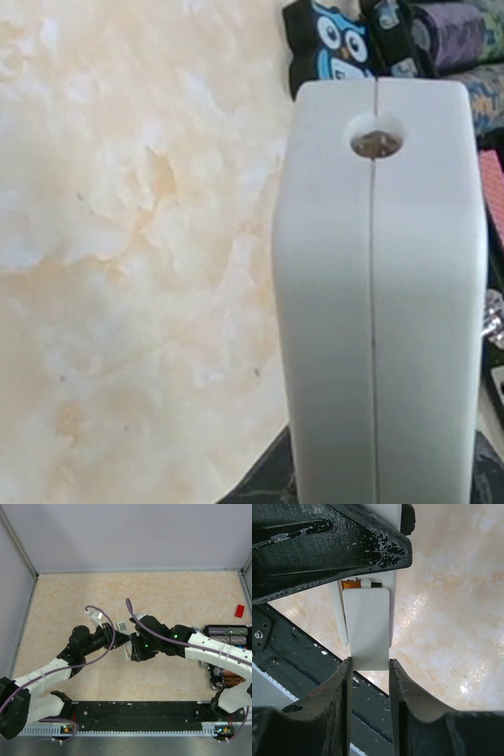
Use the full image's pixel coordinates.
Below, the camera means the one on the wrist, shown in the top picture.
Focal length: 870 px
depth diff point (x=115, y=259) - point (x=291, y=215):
10.1 inches
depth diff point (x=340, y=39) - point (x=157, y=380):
5.1 inches
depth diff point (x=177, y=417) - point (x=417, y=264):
10.1 inches
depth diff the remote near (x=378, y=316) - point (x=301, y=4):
-14.8 inches
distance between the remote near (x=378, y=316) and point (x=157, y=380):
10.2 inches
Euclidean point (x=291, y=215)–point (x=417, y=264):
0.5 inches
